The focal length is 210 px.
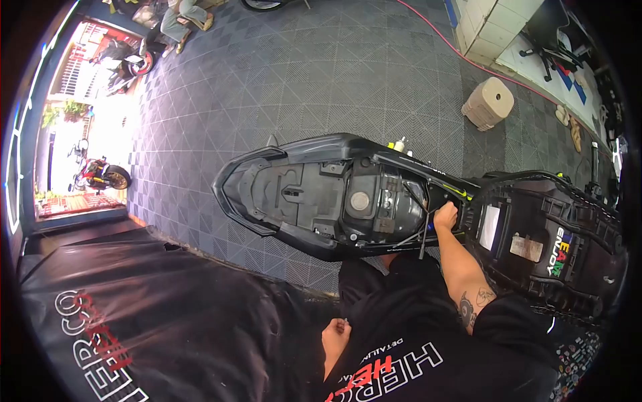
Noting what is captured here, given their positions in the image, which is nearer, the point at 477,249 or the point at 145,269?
the point at 477,249

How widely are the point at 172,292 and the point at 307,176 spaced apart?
132.9 cm

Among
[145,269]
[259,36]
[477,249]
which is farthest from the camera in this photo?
[259,36]

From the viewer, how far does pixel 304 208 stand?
0.59 m

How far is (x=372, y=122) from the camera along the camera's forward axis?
1.30m

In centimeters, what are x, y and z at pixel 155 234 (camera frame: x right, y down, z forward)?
(-201.0, 43.9, 183.5)

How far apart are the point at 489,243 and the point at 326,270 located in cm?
124.6

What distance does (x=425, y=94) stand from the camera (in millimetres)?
1170

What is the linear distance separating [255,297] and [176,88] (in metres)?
2.36

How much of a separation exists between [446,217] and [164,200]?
2546 mm

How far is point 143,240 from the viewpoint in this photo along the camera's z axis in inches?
60.40

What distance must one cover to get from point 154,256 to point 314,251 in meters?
1.72

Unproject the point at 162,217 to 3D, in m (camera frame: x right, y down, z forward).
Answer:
(-1.883, 0.229, 1.877)

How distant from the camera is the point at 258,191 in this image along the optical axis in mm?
570

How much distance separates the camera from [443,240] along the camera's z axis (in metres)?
0.46

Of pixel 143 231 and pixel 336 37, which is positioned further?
pixel 143 231

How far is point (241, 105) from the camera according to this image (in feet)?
5.04

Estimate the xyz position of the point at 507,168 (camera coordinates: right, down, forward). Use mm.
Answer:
(1328, -208, 1007)

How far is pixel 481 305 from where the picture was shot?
0.22 m

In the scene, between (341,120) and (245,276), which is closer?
(341,120)

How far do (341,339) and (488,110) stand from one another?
1.31 meters

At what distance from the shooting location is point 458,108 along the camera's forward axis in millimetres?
1106

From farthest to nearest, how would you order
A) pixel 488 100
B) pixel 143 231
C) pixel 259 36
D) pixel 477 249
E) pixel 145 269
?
pixel 143 231
pixel 259 36
pixel 145 269
pixel 488 100
pixel 477 249
